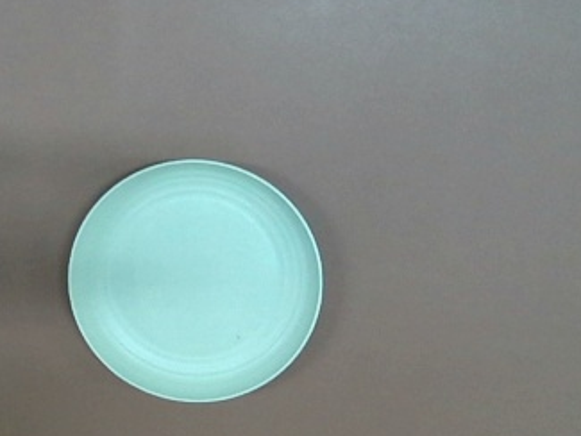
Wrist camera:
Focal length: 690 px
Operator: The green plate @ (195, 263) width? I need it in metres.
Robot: Around 0.224m
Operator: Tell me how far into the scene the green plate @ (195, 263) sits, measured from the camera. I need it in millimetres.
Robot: Around 624mm
